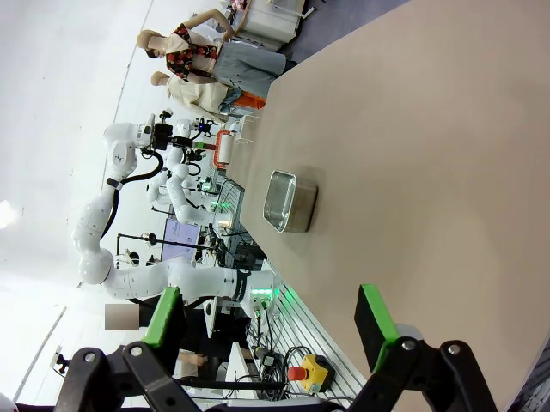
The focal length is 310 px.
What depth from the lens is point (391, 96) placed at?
17.86 inches

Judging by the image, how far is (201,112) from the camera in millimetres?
3564

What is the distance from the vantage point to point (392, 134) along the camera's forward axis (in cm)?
44.2

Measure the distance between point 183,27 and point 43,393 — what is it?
3.393 meters

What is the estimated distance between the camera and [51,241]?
369.3cm

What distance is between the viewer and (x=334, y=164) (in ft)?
1.968

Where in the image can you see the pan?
[288, 202]

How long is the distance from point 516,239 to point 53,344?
386.9cm

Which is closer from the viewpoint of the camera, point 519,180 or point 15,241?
point 519,180

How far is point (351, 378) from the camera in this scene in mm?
629

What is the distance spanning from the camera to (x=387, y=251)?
1.352ft

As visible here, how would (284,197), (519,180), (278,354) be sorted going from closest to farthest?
(519,180), (284,197), (278,354)

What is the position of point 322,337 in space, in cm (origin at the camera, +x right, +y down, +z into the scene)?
(12.6, 33.7, 78.5)

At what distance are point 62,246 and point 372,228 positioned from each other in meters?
4.647

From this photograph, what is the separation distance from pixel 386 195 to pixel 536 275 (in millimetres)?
256

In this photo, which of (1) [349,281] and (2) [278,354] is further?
(2) [278,354]

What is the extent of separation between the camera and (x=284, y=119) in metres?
0.958

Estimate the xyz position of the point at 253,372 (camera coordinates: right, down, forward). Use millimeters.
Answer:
(-91, 648, 1141)

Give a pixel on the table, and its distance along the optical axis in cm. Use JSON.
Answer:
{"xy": [430, 129], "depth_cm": 36.6}
